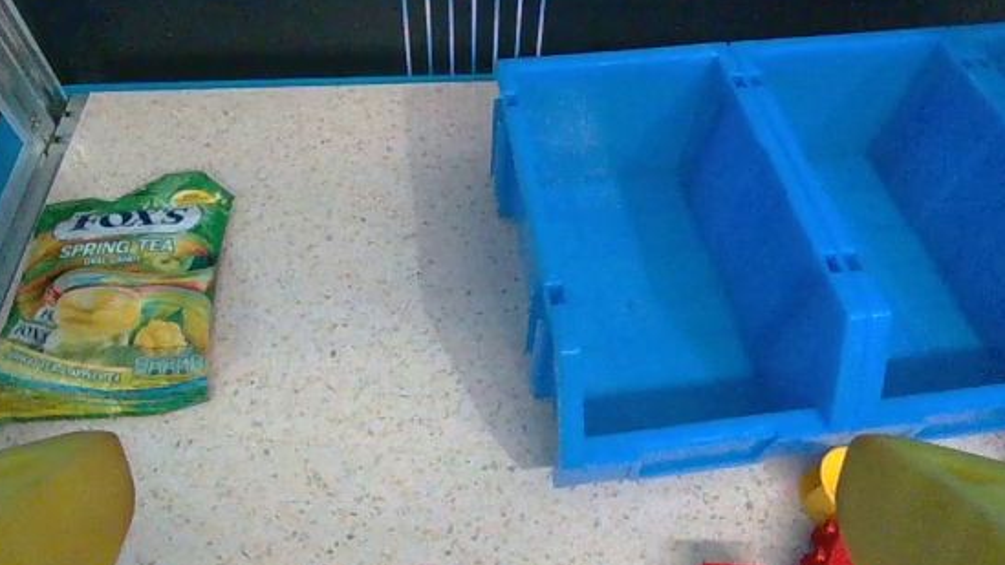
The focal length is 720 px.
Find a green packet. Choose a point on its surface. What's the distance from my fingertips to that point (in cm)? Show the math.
Where the fingertips would meet: at (480, 472), depth: about 9.3 cm
Green packet: at (107, 331), depth: about 42.5 cm
Ahead = object depth - fingertip depth = 42.5 - 9.3 = 33.2 cm
Right of the fingertips: about -21.9 cm
Down from the fingertips: about 3.8 cm
Straight-line distance = sqrt(ahead^2 + right^2 + down^2) = sqrt(33.2^2 + (-21.9)^2 + 3.8^2) = 40.0 cm
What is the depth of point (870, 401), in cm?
35.4
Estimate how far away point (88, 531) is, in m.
0.08
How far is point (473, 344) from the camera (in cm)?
44.9
